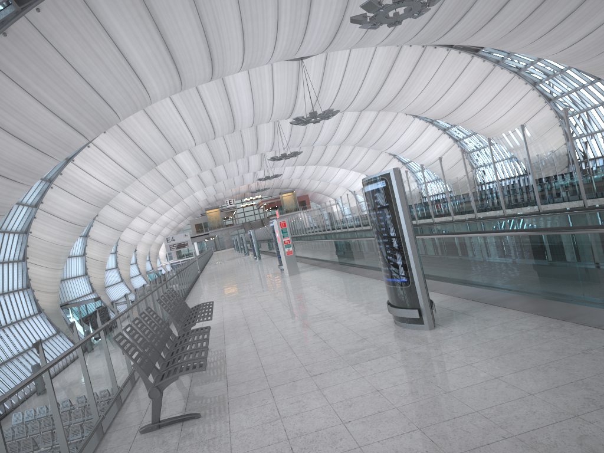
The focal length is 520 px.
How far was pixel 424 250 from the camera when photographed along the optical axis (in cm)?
849

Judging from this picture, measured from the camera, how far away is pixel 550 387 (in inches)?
143

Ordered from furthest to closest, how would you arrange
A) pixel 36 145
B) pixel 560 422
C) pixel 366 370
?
pixel 36 145 → pixel 366 370 → pixel 560 422

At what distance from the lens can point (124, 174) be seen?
4461 cm

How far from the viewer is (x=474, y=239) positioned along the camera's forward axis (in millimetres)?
6753

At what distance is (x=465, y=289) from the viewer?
7.11 metres

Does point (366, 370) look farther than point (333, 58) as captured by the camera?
No

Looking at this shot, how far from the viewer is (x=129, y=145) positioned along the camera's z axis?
41.9 meters

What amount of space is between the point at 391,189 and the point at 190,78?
86.4ft

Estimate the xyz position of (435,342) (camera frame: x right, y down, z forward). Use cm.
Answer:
(138, 119, 538)

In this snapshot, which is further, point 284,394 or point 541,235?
point 541,235

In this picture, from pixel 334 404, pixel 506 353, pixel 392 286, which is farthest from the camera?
pixel 392 286

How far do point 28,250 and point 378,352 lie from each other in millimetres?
42537

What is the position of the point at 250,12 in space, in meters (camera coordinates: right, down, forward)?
(-2.56, -10.62, 25.97)

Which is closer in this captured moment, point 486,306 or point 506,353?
point 506,353

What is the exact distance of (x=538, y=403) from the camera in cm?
342

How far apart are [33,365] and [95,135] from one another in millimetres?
28992

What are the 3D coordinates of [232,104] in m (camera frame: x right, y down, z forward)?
(-5.77, -10.18, 43.52)

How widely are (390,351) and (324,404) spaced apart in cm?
134

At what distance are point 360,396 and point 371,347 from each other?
1494 millimetres

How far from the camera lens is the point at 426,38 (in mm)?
33800

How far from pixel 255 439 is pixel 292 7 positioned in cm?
2617

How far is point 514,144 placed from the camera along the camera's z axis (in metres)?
8.05
